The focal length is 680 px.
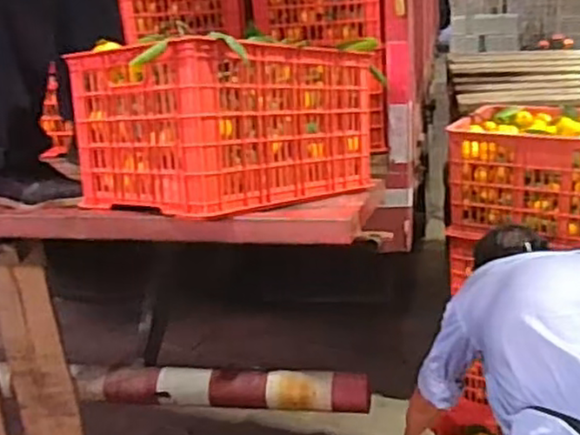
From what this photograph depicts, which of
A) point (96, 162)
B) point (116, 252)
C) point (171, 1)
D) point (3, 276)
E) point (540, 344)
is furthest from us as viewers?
point (116, 252)

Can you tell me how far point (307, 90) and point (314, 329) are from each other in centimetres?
148.6

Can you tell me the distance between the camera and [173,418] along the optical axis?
248.3 cm

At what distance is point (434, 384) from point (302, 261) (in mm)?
1140

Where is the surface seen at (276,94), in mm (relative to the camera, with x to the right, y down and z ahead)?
(-22, -205, 1136)

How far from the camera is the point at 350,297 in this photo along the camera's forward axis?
8.403 ft

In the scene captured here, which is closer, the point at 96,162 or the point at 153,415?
the point at 96,162

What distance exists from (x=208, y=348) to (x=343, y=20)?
1.311 m

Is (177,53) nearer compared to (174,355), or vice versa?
(177,53)

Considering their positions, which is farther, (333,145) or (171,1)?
(171,1)

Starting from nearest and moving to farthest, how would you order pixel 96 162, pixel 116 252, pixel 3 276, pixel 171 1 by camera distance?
pixel 96 162 < pixel 3 276 < pixel 171 1 < pixel 116 252

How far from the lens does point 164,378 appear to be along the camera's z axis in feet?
6.531

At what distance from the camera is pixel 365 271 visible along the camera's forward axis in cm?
257.1

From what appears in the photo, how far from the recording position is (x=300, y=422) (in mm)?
2569

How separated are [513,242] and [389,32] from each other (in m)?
0.550

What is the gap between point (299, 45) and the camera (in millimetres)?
1161

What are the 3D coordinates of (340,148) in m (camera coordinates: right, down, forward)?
(0.095, -0.131, 1.282)

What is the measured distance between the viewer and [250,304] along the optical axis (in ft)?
8.001

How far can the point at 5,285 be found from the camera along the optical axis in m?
1.361

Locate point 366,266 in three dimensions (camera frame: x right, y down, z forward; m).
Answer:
(0.291, 0.187, 2.570)

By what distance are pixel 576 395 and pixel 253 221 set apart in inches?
20.48

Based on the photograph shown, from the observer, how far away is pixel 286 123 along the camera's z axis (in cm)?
116.0

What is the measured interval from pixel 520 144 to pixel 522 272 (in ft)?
1.711
